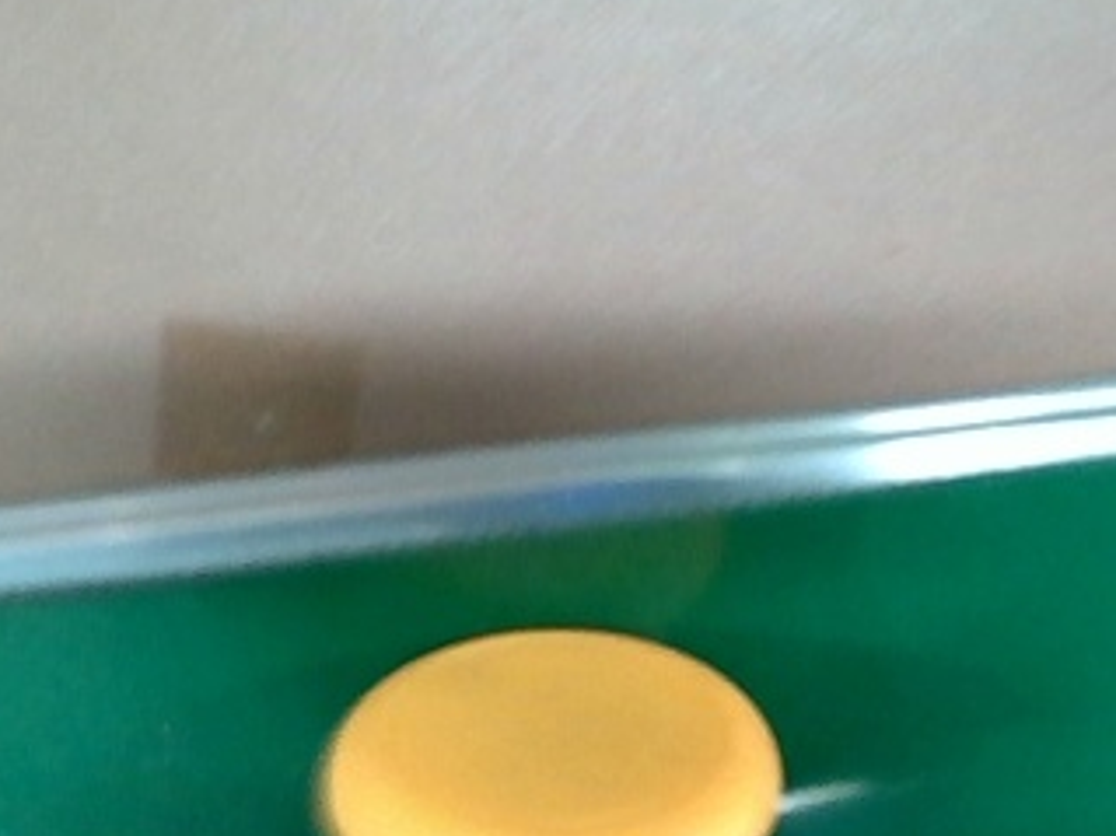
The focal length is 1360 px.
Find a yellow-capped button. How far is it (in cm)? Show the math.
Position in the image: (558, 781)
Opposite edges: (323, 783), (781, 783)
Apparent size = 781 - 323 = 458 px
Actual size ≈ 4.3 cm
Distance from the camera = focal length * actual size / apparent size = 1360 * 4.3 / 458 = 12.8 cm
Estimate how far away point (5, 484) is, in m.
0.202
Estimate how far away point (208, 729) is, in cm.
14.0
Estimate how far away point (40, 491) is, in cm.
20.2
